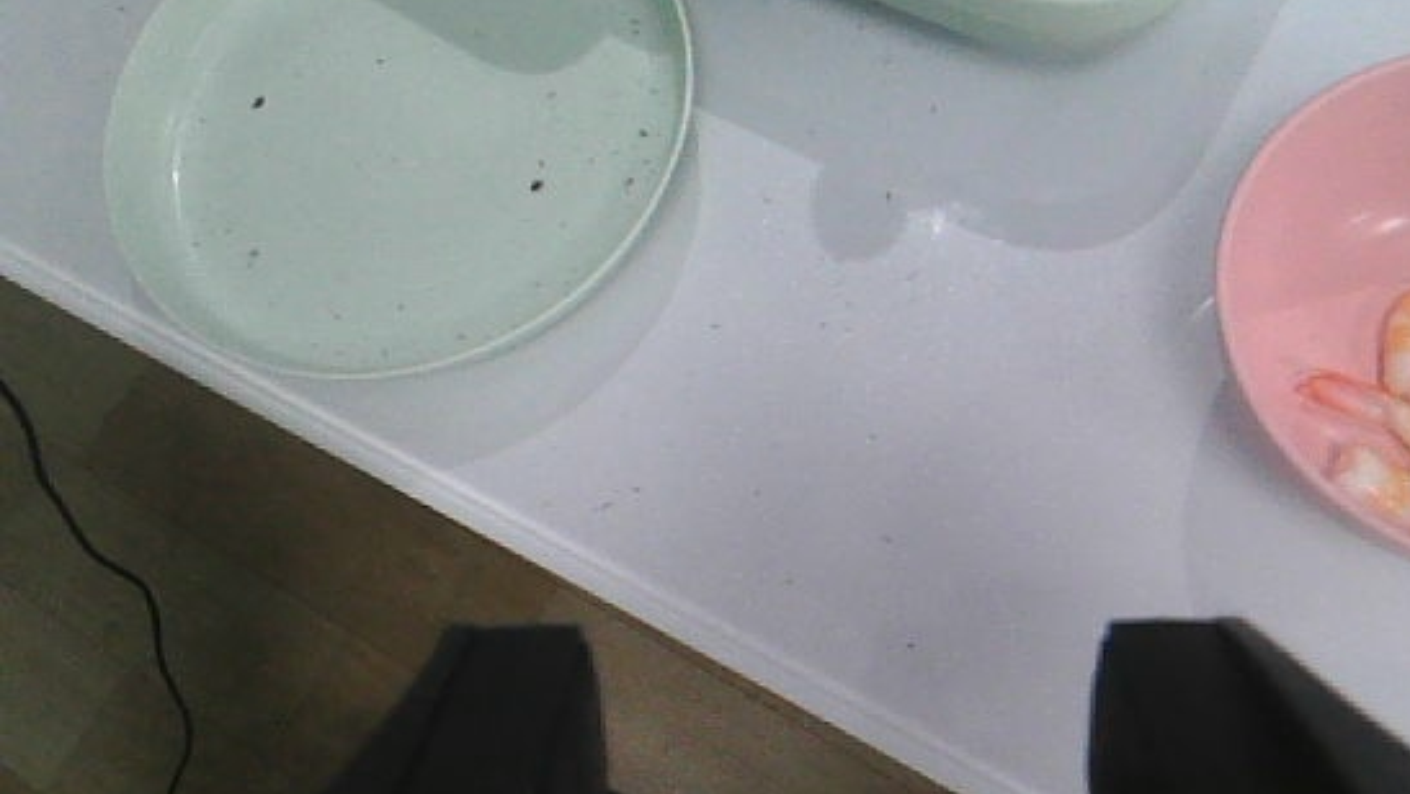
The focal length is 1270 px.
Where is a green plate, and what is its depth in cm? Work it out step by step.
Position in the image: (398, 119)
Opposite edges: (112, 116), (686, 116)
Span in the image = 686 - 112 = 574 px
True span ≈ 18.2 cm
Depth = focal length · true span / span in the image = 1270 · 18.2 / 574 = 40.3 cm
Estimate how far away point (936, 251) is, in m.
0.379
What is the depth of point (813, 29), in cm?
40.9
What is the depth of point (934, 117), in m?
0.394
